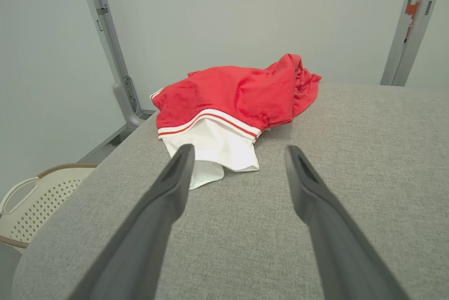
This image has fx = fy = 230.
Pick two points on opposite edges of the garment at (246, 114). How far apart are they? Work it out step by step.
True size ~ 27.2 cm
Edge pixels: (162, 139), (316, 94)
Apparent size = sqrt((316 - 162)**2 + (139 - 94)**2) = 160 px
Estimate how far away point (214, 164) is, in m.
0.269
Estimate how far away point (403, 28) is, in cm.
62.9
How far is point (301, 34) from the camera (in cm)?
70.9
